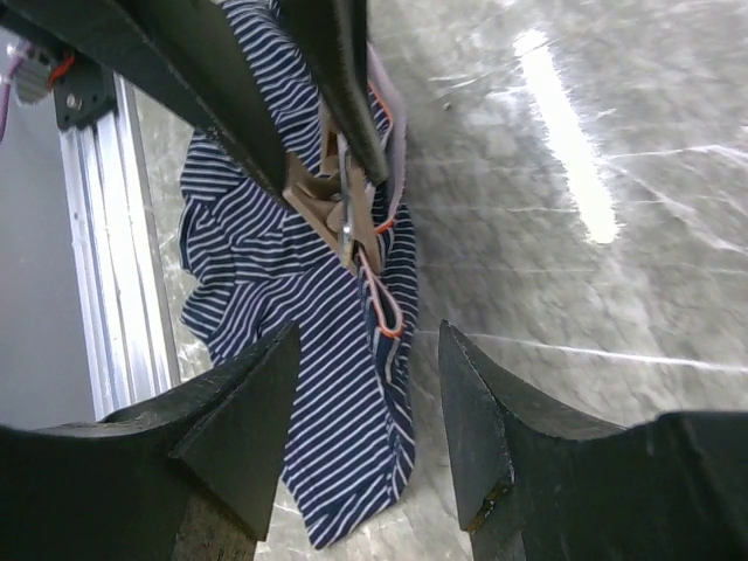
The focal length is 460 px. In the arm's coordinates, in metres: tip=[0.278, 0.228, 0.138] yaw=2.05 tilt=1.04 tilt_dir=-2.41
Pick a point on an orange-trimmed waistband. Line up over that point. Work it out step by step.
Orange-trimmed waistband: at (394, 306)
Spot straight below the gripper: (373, 335)
Gap right in the picture ≈ 0.005 m
Gap up in the picture ≈ 0.010 m
Picture right, in the arm's axes = (cos(yaw), sin(yaw)) = (cos(2.05), sin(2.05)) = (-0.461, 0.887)
Picture up, in the arm's axes = (-sin(yaw), cos(yaw)) = (-0.887, -0.461)
Move = gap right × picture right + gap up × picture up = 0.005 × (-0.461, 0.887) + 0.010 × (-0.887, -0.461) = (-0.011, 0.000) m
Goal = tip + move = (0.278, 0.228) + (-0.011, 0.000) = (0.267, 0.228) m
Distance to move = √((-0.011)² + 0.000²) = 0.011 m
Lined up before moving (within 0.02 m)? 0.011 < 0.02, so yes
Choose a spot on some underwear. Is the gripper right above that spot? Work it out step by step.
Underwear: at (339, 374)
Spot straight below the gripper: (373, 335)
Gap right in the picture ≈ -0.081 m
Gap up in the picture ≈ -0.026 m
Picture right, in the arm's axes = (cos(yaw), sin(yaw)) = (cos(2.05), sin(2.05)) = (-0.461, 0.887)
Picture up, in the arm's axes = (-sin(yaw), cos(yaw)) = (-0.887, -0.461)
Move = gap right × picture right + gap up × picture up = -0.081 × (-0.461, 0.887) + (-0.026) × (-0.887, -0.461) = (0.060, -0.060) m
Goal = tip + move = (0.278, 0.228) + (0.060, -0.060) = (0.338, 0.168) m
Distance to move = √(0.060² + (-0.060)²) = 0.085 m
Lined up (within 0.02 m)? 0.085 ≥ 0.02, so no
